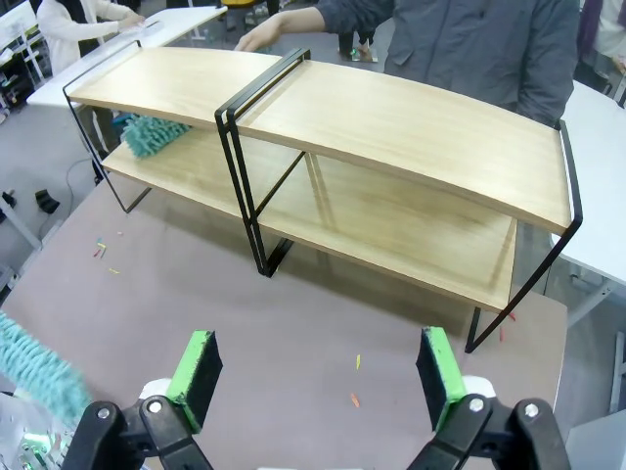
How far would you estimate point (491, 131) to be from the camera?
38.8 centimetres

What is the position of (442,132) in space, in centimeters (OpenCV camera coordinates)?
(15.2, -12.8, 38.5)

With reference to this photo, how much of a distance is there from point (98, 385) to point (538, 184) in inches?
29.99

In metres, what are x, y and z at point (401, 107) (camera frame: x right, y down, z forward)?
(0.111, -0.169, 0.415)

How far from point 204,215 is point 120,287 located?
0.25m

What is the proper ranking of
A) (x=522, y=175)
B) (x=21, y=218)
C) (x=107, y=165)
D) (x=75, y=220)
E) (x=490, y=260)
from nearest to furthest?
(x=522, y=175) < (x=490, y=260) < (x=107, y=165) < (x=75, y=220) < (x=21, y=218)

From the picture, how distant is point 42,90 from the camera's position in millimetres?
1352

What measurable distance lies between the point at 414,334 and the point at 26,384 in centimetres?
63.2

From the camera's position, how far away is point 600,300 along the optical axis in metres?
0.80

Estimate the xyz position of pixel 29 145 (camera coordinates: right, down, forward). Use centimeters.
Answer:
(-263.3, -89.5, 244.2)

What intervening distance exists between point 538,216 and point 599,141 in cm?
104.6

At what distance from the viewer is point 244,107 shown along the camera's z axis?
0.41 meters

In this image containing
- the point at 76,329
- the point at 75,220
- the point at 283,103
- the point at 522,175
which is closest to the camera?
the point at 522,175

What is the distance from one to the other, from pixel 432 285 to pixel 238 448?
1.281ft

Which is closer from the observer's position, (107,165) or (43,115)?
(107,165)

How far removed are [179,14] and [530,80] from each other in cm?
194.9

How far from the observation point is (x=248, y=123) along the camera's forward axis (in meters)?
0.40

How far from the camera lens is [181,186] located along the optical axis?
0.60 meters

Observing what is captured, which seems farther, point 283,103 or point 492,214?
point 492,214

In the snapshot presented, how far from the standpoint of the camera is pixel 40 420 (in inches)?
22.80

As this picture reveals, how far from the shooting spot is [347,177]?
1.975 feet

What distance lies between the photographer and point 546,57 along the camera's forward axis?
1.491 feet
